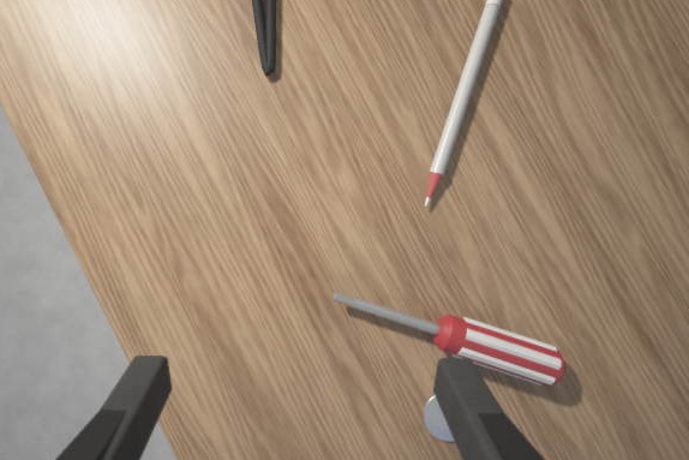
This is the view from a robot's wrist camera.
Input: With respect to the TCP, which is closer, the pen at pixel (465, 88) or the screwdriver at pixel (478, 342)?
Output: the screwdriver
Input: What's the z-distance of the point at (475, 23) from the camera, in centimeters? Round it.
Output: 20 centimetres
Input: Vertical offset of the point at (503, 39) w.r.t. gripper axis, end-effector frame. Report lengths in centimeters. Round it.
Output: up by 10 centimetres
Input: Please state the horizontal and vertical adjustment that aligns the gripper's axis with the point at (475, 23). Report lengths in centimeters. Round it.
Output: right by 9 centimetres and up by 11 centimetres
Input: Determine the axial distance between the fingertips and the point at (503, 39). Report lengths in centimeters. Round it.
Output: 14 centimetres
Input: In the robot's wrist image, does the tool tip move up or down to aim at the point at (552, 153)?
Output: up
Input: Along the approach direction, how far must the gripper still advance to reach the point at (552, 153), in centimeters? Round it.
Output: 12 centimetres
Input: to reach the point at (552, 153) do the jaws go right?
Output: yes
